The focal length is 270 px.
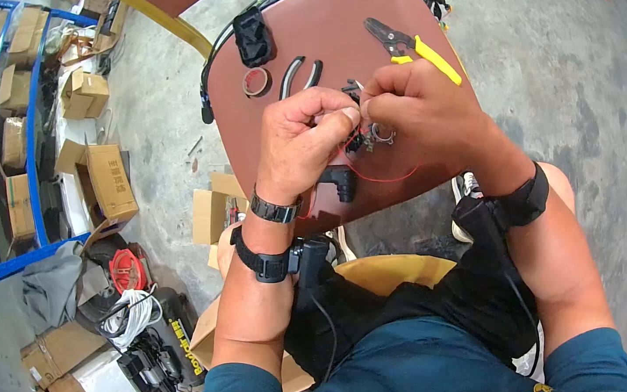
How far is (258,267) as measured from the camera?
0.925 ft

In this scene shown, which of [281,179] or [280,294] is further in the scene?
[280,294]

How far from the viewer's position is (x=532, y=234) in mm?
192

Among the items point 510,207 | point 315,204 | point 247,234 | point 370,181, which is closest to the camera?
point 510,207

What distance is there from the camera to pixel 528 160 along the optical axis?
0.600 feet

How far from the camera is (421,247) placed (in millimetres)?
720

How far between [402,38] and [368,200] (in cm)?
24.0

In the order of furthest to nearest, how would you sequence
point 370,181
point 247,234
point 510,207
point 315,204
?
point 315,204 > point 370,181 > point 247,234 > point 510,207

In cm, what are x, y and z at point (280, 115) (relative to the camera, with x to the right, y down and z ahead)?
(-3.0, -6.9, 22.5)

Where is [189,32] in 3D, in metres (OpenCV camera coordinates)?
(-0.249, -0.305, 0.408)

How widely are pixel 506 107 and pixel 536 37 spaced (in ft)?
1.056

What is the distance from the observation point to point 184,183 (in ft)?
3.426

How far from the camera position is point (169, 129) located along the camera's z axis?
1036 mm

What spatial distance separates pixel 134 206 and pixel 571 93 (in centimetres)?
194.3

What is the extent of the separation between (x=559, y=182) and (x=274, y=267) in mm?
358

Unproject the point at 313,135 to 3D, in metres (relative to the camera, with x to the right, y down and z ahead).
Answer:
(0.000, -0.051, 0.225)

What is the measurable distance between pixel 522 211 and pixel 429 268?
1.209ft

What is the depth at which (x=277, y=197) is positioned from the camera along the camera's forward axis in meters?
0.255

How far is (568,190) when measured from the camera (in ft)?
0.726

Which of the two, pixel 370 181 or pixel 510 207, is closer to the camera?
pixel 510 207

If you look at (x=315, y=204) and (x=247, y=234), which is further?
(x=315, y=204)

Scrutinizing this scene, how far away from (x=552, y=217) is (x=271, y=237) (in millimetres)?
281

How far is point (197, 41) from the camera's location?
432 millimetres
